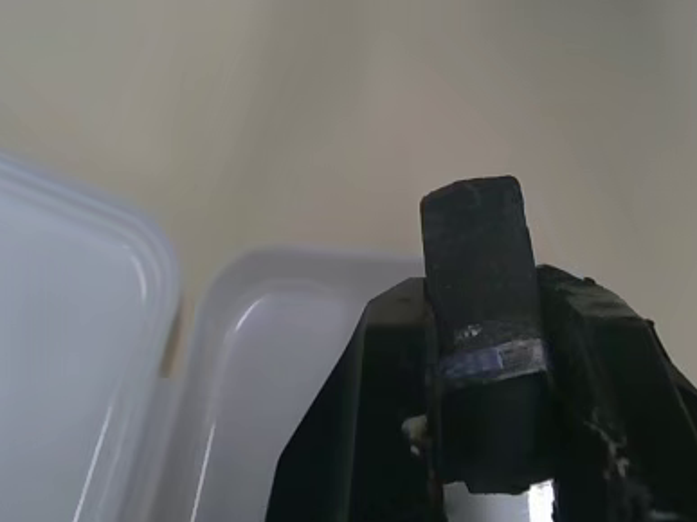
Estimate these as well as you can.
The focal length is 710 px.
the spot at pixel (395,456) vs the spot at pixel (647,45) closest: the spot at pixel (395,456)
the spot at pixel (420,301) depth (from camera): 0.090 m
line length the spot at pixel (647,45) to the spot at pixel (287,252): 0.117 m
closer to viewer the spot at pixel (94,130) vs the spot at pixel (676,465): the spot at pixel (676,465)
